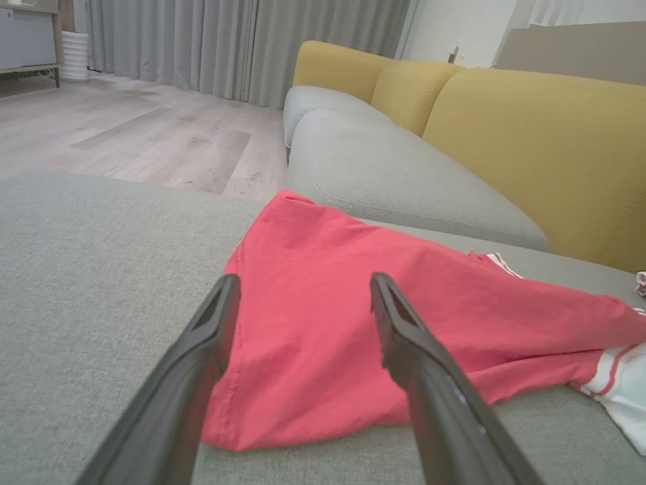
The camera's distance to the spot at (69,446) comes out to 5.7 inches.
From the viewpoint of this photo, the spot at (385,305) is 3.7 inches away.
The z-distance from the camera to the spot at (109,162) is 53.8 inches.
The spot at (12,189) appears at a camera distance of 13.6 inches.
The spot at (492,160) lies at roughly 42.9 inches from the camera.
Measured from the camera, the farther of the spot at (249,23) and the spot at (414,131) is the spot at (249,23).
